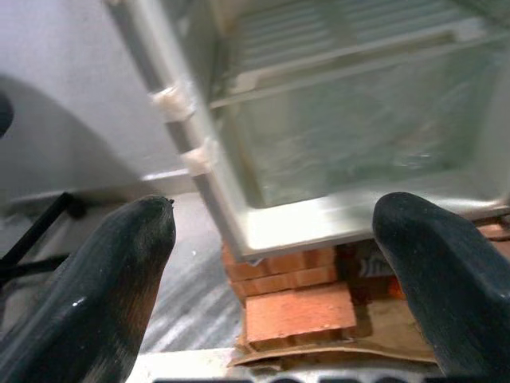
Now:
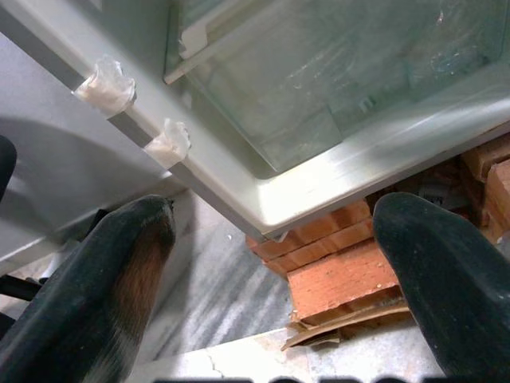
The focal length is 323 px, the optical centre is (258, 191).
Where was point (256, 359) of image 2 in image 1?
[194, 373]
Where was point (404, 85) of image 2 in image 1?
[386, 165]
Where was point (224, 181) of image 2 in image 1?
[229, 200]
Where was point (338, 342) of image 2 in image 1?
[277, 370]
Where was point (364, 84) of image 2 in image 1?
[358, 156]
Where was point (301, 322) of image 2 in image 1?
[248, 345]
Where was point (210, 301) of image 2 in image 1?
[160, 310]
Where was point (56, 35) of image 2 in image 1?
[159, 51]
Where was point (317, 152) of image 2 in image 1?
[305, 197]
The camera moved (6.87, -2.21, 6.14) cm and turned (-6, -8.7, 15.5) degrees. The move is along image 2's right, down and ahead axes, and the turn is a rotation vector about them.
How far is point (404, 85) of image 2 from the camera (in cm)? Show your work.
Match in image 1: (386, 165)
Lens distortion: small
With the camera's turn undone = (386, 165) rotated by (6, 8.7, -15.5) degrees = (432, 84)
Disparity in x = 432 - 404 = 28 px
Pixels from centre = 432 - 258 = 174 px
Depth = (focal length × move right - pixels from centre × move ahead) / disparity = (323 × 6.87 - 174 × 6.14) / 28 = (2219.01 - 1068.36) / 28 = 1150.65 / 28 = 41.1 cm
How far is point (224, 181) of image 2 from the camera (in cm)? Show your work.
Match in image 1: (229, 200)
Lens distortion: small
With the camera's turn undone = (229, 200) rotated by (6, 8.7, -15.5) degrees = (276, 167)
Disparity in x = 276 - 224 = 52 px
Pixels from centre = 276 - 258 = 18 px
Depth = (focal length × move right - pixels from centre × move ahead) / disparity = (323 × 6.87 - 18 × 6.14) / 52 = (2219.01 - 110.52) / 52 = 2108.49 / 52 = 40.5 cm
